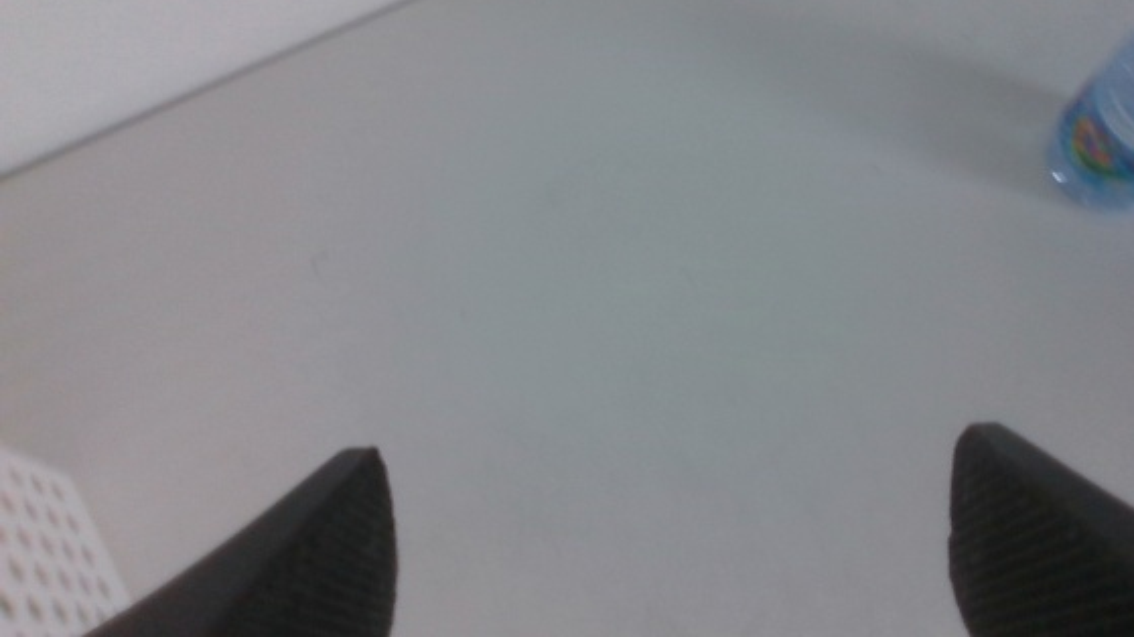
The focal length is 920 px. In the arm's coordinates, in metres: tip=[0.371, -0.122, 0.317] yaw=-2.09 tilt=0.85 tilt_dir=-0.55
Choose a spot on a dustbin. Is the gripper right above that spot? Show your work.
Dustbin: pixel (41, 526)
Where the gripper would land: below the image
Gap right in the image ≈ -0.219 m
Gap up in the image ≈ 0.048 m
Image right, in the arm's axes = (cos(yaw), sin(yaw)) = (cos(-2.09), sin(-2.09)) = (-0.496, -0.868)
Image up, in the arm's axes = (-sin(yaw), cos(yaw)) = (0.868, -0.496)
Move = gap right * image right + gap up * image up = -0.219 * (-0.496, -0.868) + 0.048 * (0.868, -0.496) = (0.150, 0.166) m
Target = tip + move = (0.371, -0.122) + (0.150, 0.166) = (0.521, 0.044) m
Length of the move = sqrt(0.150^2 + 0.166^2) = 0.224 m
Lined up (within 0.02 m)? 0.224 >= 0.02, so no
